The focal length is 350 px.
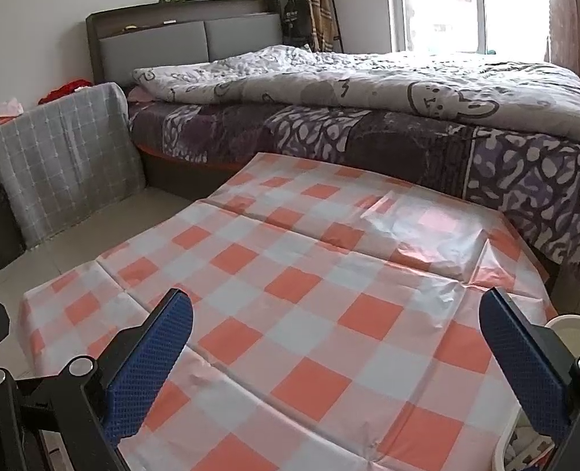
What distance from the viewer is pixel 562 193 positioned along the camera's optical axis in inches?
17.95

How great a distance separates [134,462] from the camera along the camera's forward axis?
0.257 meters

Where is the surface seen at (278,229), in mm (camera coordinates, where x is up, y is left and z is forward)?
(10, 18, 570)

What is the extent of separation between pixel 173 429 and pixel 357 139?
0.638 meters

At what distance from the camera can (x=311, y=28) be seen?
2.398 metres

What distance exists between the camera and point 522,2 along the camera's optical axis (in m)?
1.683

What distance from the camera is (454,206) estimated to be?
553 millimetres

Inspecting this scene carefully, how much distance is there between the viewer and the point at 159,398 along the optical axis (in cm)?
32.1

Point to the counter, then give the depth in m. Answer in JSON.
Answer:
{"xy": [327, 337], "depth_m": 0.369}

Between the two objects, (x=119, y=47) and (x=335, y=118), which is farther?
(x=119, y=47)

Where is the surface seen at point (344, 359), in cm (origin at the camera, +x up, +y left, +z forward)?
(-12.6, -5.2, 34.0)

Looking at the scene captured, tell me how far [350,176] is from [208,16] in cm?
193.9

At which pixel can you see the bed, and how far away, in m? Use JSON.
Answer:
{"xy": [396, 119], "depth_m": 0.706}

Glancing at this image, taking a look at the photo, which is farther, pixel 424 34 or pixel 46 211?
pixel 424 34

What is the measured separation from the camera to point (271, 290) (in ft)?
1.475

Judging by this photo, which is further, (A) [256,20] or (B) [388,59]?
(A) [256,20]

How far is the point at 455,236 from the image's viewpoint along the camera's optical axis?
1.567ft

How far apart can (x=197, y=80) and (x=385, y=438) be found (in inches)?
67.57

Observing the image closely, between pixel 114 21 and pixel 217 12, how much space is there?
0.768m
